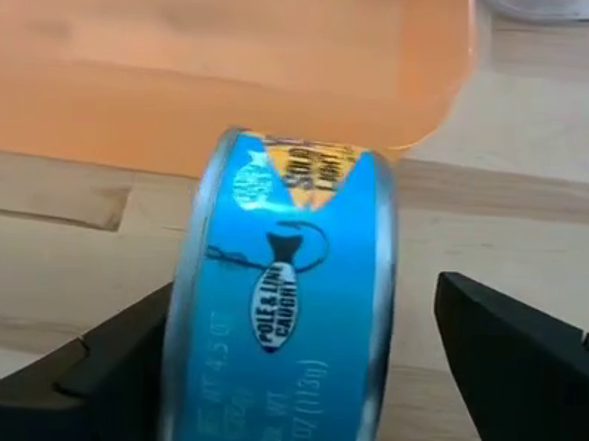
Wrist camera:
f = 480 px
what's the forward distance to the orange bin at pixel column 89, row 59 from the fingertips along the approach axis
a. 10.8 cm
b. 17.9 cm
a
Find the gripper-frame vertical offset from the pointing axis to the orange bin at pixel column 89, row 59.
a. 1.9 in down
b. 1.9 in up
b
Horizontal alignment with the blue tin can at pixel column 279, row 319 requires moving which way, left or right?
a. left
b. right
a
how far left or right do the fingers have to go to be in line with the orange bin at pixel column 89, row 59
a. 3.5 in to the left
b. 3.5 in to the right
a
